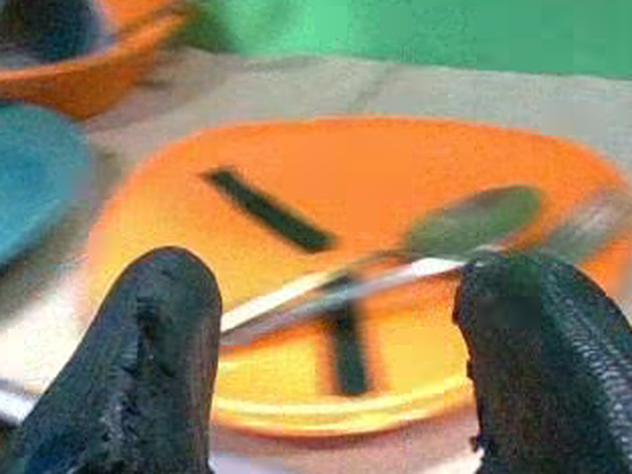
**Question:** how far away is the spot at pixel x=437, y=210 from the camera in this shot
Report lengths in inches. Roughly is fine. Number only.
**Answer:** 14

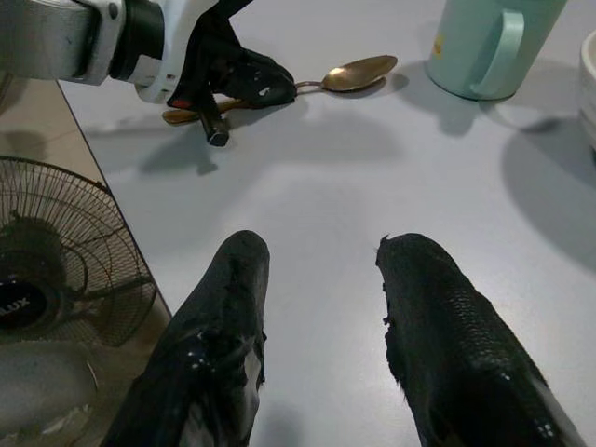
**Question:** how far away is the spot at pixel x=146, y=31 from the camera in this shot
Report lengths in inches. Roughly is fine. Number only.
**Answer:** 8

